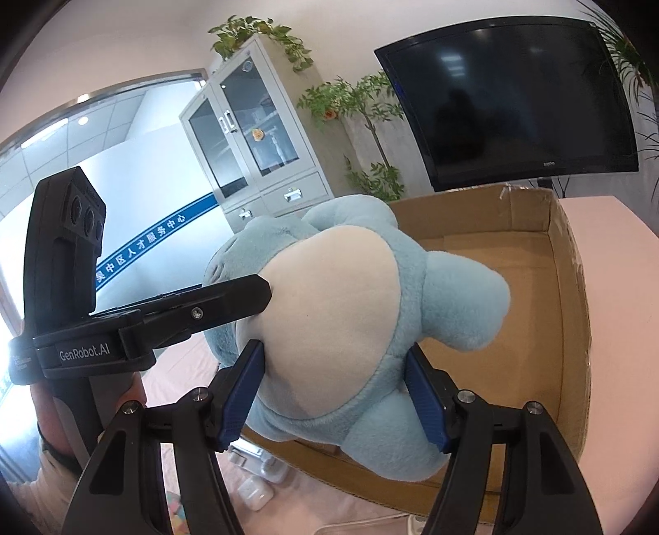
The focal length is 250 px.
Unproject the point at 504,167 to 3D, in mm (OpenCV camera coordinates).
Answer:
(700, -435, 759)

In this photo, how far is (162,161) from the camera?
1200 millimetres

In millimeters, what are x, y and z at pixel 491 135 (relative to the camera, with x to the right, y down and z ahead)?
(625, -541, 712)

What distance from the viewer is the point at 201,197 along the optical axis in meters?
1.431

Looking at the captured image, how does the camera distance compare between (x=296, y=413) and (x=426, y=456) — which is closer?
(x=426, y=456)

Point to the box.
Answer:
(569, 313)

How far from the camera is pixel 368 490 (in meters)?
0.142

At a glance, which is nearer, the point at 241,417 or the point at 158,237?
the point at 241,417

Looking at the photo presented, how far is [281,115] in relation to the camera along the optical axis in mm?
951

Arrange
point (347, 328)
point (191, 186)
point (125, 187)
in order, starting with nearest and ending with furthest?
point (347, 328), point (125, 187), point (191, 186)

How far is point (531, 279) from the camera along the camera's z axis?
0.227m

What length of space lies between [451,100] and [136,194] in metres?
1.638

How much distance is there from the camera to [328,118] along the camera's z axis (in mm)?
1045

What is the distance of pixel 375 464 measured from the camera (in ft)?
0.284

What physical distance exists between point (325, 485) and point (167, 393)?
490mm

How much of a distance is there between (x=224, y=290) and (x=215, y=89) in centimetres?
143.9

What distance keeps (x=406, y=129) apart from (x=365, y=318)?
1232mm

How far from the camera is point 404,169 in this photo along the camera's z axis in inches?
46.63
